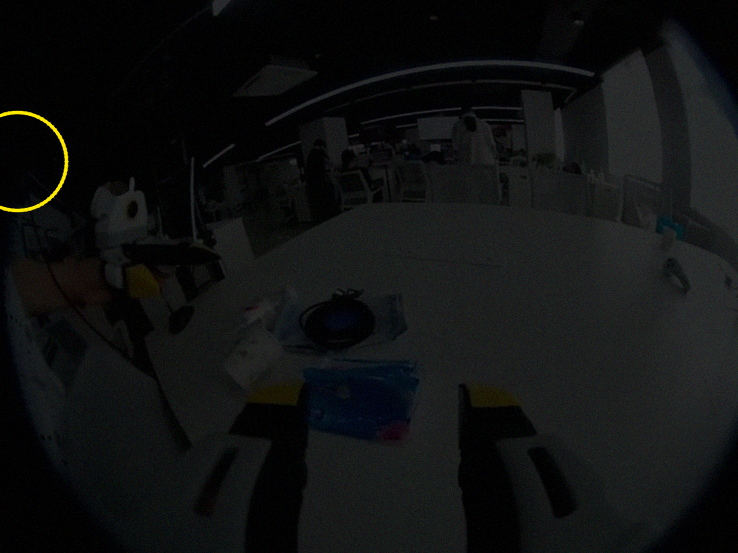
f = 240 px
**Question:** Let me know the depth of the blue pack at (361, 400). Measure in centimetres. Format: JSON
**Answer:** {"value_cm": 24.3}

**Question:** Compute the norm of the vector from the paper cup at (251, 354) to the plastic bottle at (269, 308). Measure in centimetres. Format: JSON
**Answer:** {"value_cm": 12.3}

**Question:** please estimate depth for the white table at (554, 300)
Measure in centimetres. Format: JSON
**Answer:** {"value_cm": 35.0}

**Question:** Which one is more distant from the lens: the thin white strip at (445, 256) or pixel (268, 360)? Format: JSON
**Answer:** {"value": "thin white strip at (445, 256)"}

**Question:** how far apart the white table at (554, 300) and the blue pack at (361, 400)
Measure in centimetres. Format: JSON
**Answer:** {"value_cm": 36.2}

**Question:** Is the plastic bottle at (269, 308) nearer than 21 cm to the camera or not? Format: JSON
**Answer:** {"value": false}

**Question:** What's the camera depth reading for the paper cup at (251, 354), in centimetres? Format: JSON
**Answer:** {"value_cm": 27.6}

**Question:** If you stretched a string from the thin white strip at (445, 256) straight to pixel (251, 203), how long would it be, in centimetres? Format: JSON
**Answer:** {"value_cm": 572.8}

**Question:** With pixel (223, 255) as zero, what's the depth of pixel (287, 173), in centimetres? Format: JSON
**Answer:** {"value_cm": 325.1}

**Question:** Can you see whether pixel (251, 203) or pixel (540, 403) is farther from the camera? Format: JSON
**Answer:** {"value": "pixel (251, 203)"}

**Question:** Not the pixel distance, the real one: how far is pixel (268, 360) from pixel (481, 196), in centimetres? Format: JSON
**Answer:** {"value_cm": 149.2}

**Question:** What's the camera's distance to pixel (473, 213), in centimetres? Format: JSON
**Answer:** {"value_cm": 86.5}

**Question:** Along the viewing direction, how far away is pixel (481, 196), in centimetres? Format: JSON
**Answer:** {"value_cm": 137.7}

